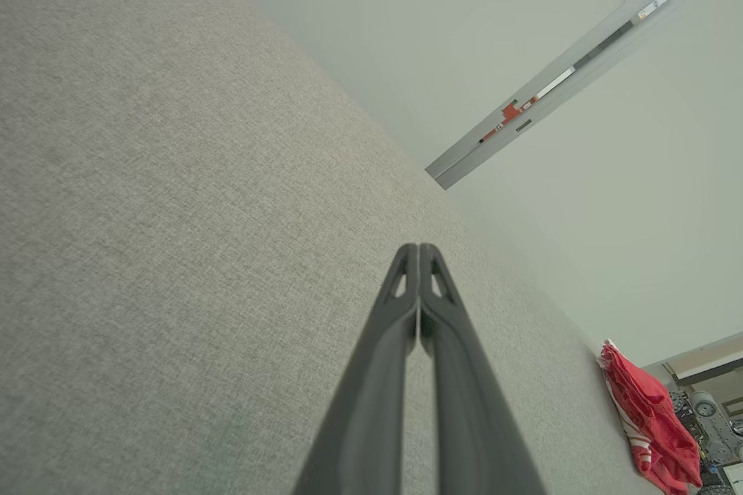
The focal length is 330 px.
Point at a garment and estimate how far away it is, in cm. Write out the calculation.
Location: (662, 442)
Edge pixels: (624, 430), (672, 403)
Size in the image = sqrt((672 - 624)^2 + (430 - 403)^2) = 55 px
True size ≈ 8.2 cm
Depth = focal length * true size / size in the image = 330 * 8.2 / 55 = 49.2 cm
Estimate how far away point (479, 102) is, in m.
0.705
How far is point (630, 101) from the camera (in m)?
0.661
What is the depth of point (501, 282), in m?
0.441
